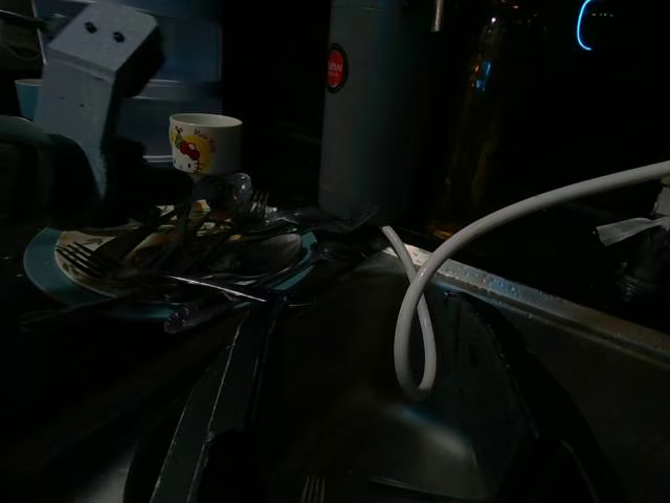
lens-to-pixel [617, 333] distance (cm) = 39.0
lens-to-pixel [200, 442] distance (cm) = 6.4
lens-to-pixel [209, 432] distance (cm) = 6.5
lens-to-pixel [588, 487] distance (cm) = 6.1
